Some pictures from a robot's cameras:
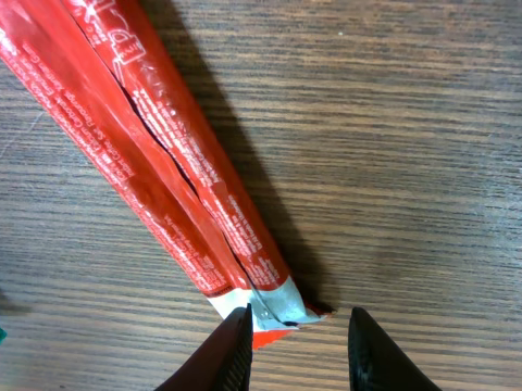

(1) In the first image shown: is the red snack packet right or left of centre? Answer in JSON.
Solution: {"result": "left"}
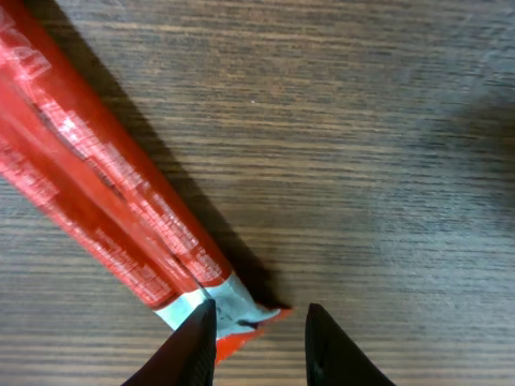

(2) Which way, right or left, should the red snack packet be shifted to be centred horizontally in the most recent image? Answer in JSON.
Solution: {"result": "right"}
